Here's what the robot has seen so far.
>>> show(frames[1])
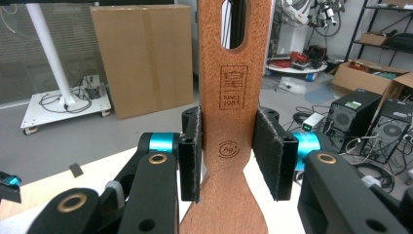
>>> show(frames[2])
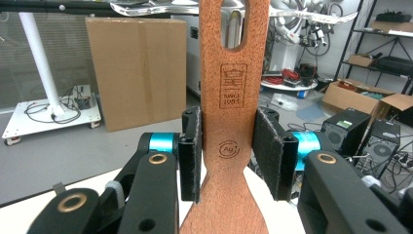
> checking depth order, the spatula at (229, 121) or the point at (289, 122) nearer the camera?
spatula at (229, 121)
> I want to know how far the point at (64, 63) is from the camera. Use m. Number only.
2.02
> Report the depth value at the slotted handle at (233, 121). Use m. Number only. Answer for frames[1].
0.09
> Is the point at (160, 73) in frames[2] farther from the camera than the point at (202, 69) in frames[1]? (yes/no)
Yes
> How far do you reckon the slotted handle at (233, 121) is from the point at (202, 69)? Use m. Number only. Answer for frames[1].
0.03
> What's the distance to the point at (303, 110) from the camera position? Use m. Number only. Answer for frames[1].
2.01
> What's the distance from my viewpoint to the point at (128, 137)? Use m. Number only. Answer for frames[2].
1.73
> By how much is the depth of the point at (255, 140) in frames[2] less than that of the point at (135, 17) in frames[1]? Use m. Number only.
1.44
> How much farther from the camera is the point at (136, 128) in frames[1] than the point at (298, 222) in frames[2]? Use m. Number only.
1.32
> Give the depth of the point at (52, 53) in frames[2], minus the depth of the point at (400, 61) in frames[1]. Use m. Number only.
-0.40
